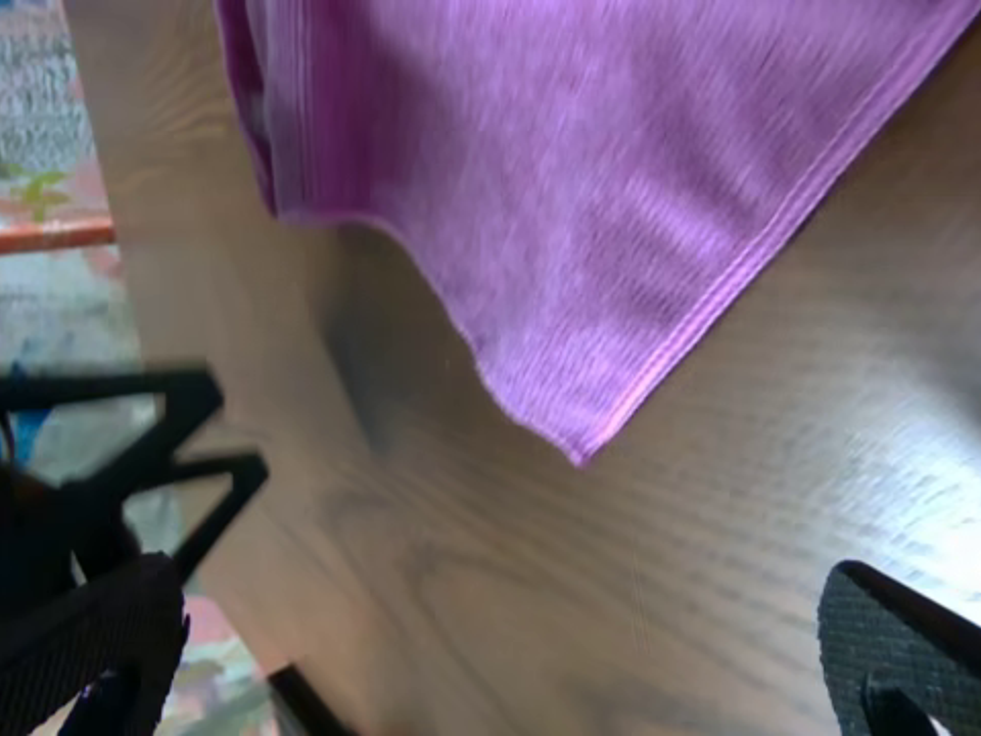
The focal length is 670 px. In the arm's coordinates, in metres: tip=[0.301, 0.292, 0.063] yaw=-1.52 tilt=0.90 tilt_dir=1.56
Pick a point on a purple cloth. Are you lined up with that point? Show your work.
Purple cloth: pixel (593, 146)
Spot straight below the gripper: (773, 451)
Offset right in the picture ≈ -0.054 m
Offset up in the picture ≈ 0.058 m
Picture right, in the arm's axes = (cos(yaw), sin(yaw)) = (cos(-1.52), sin(-1.52)) = (0.051, -0.999)
Picture up, in the arm's axes = (-sin(yaw), cos(yaw)) = (0.999, 0.051)
Move = offset right × picture right + offset up × picture up = -0.054 × (0.051, -0.999) + 0.058 × (0.999, 0.051) = (0.055, 0.057) m
New position = tip + move = (0.301, 0.292) + (0.055, 0.057) = (0.356, 0.349) m
Length of the move = √(0.055² + 0.057²) = 0.079 m
Lined up (within 0.02 m)? 0.079 ≥ 0.02, so no
